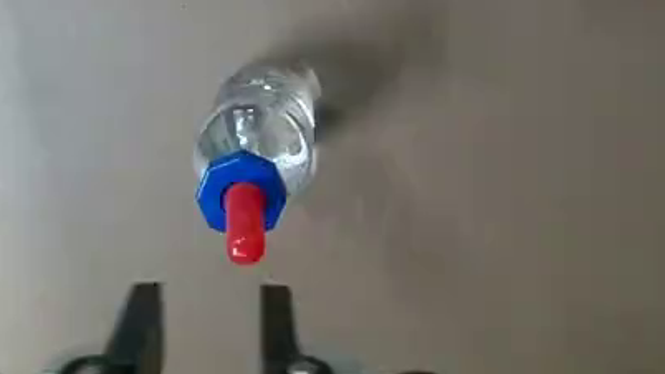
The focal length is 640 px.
[INFO] distance, fingertips to the dropper bottle @ column 258, row 136: 13.1 centimeters.
